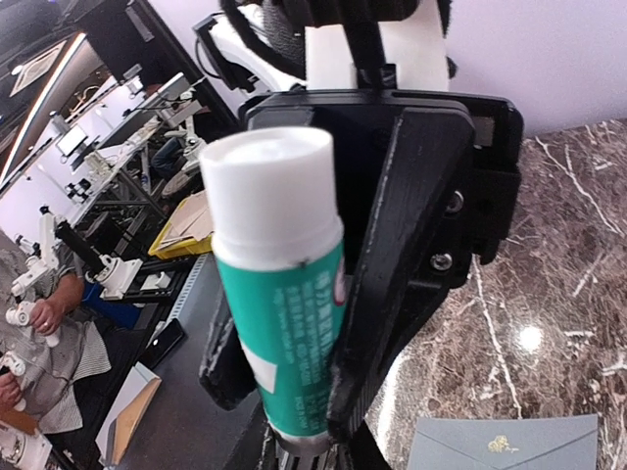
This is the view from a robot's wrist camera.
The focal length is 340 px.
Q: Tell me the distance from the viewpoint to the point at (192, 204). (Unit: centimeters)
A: 95 centimeters
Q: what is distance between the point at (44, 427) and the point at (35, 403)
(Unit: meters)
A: 0.09 meters
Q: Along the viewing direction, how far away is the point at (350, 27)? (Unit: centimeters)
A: 8 centimeters
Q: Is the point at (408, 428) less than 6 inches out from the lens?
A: no
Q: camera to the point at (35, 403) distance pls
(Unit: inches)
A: 26 inches
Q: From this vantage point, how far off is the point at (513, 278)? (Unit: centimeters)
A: 40 centimeters
